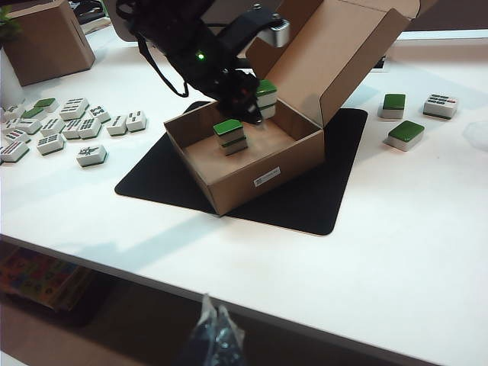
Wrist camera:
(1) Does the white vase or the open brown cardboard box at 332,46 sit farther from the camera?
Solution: That's the white vase.
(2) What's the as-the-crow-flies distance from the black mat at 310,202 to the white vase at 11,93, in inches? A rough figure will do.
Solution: The distance is about 33 in.
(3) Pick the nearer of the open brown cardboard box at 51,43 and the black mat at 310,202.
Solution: The black mat is in front.
